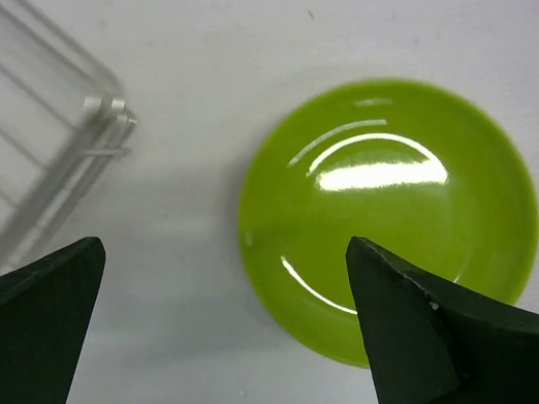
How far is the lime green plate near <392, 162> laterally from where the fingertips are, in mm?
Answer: 93 millimeters right
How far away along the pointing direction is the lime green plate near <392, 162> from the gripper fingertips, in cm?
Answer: 7.9 centimeters
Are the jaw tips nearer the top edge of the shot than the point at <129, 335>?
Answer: yes
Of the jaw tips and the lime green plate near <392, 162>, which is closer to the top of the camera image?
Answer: the lime green plate near <392, 162>
